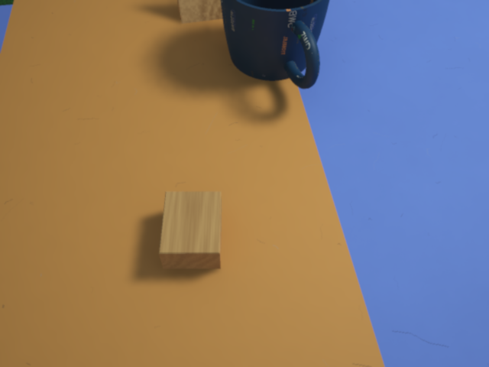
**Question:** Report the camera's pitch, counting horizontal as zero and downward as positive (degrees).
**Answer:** 55

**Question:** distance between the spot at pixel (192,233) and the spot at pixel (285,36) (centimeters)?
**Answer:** 16.8

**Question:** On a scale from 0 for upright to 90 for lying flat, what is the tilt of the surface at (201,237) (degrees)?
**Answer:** 90

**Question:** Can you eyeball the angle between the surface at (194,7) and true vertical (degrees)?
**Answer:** 28

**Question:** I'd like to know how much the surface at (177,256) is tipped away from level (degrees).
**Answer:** 88

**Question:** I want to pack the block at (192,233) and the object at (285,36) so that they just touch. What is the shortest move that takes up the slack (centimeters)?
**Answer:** 11.0

